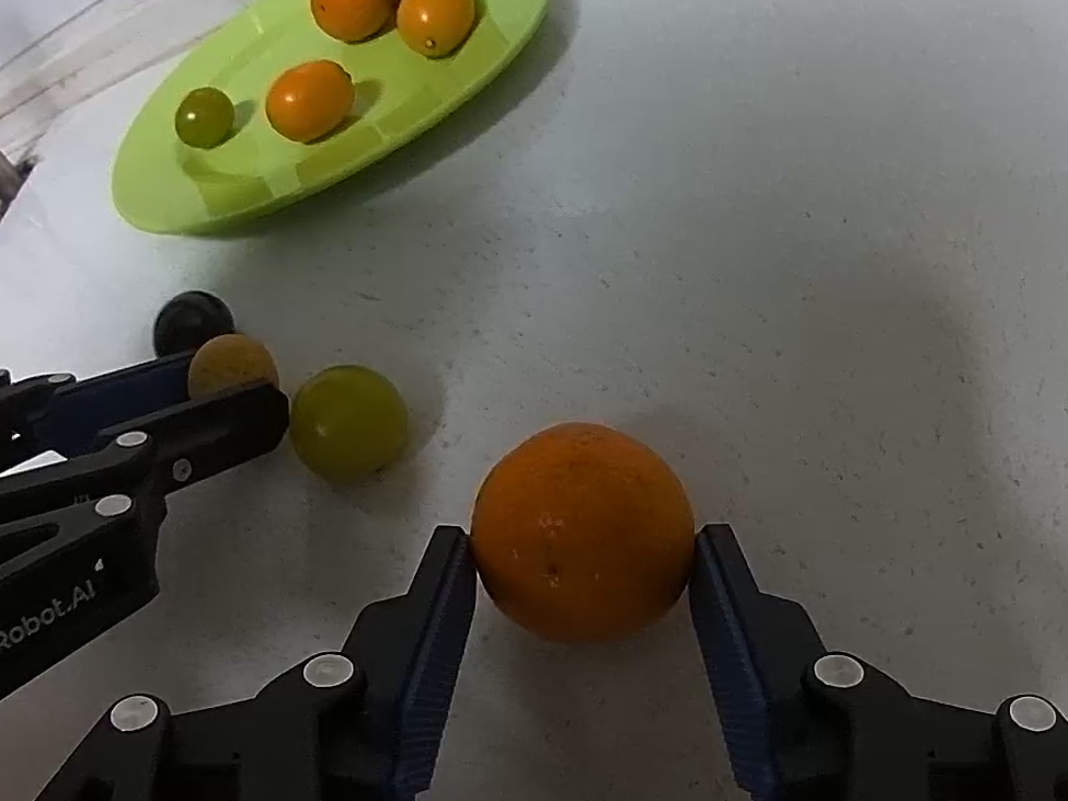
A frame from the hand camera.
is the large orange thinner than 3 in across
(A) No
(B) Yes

B

